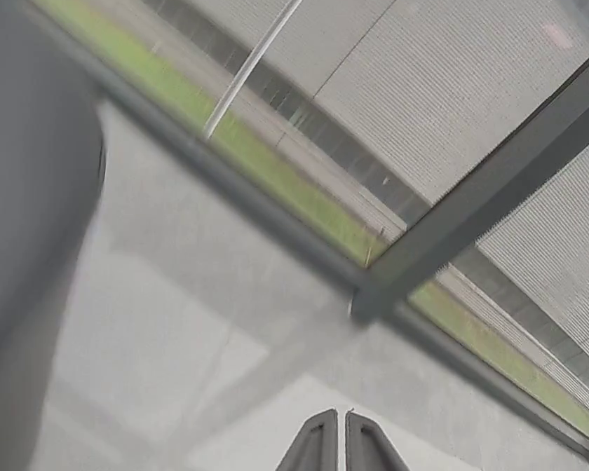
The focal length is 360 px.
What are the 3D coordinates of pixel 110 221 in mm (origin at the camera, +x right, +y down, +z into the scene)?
(-385, -27, 725)

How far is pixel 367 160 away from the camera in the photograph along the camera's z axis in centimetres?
90.6

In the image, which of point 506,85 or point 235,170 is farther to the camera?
point 235,170

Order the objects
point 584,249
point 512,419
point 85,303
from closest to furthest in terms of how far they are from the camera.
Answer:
point 85,303 → point 584,249 → point 512,419

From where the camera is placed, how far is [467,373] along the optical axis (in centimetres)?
110.4

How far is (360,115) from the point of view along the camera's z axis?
852 mm

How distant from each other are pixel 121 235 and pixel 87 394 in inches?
13.20

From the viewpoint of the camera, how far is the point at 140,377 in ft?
1.828

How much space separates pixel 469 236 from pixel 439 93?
344 millimetres

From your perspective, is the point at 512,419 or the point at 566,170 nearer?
the point at 566,170

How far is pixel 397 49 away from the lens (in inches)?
29.38

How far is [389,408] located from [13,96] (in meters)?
0.934

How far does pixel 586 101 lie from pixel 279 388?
0.875m

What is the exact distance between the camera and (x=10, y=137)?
5.43 inches

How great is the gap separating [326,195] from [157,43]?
2.043ft

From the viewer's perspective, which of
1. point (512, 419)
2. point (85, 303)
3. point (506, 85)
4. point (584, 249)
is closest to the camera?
point (85, 303)

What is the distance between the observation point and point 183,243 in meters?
0.816

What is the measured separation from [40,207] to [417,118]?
2.740 feet

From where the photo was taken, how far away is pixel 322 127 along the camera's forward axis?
89.1 centimetres

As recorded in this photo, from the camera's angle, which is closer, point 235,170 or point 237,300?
point 237,300

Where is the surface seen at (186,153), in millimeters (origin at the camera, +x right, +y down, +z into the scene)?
(-296, -219, 963)

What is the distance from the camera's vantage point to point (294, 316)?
2.885 ft

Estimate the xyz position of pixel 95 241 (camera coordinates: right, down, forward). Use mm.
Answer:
(-389, 13, 672)
